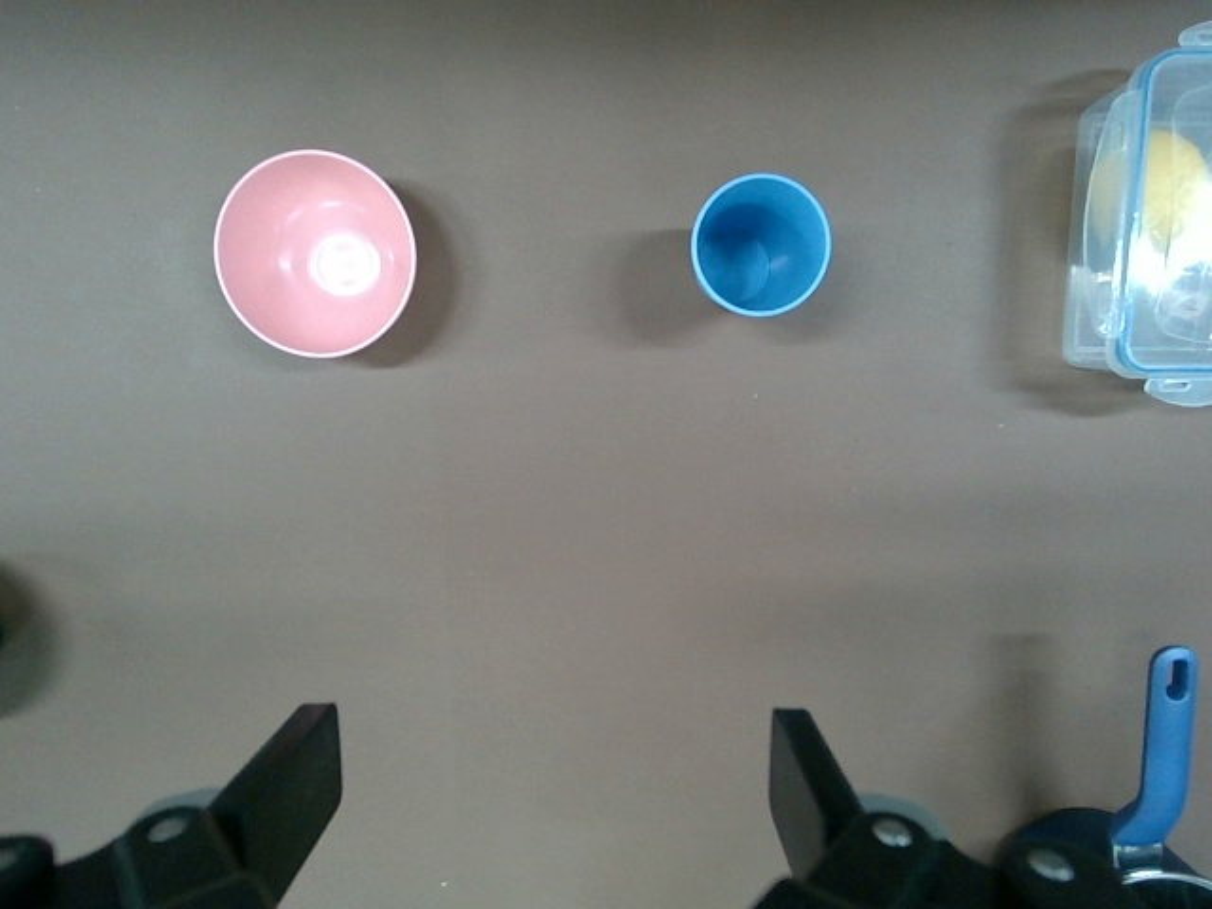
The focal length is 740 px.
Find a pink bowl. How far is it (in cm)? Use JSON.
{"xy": [313, 235], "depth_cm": 52.5}
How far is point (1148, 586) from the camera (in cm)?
56.9
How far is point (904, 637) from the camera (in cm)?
57.5
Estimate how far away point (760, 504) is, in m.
0.56
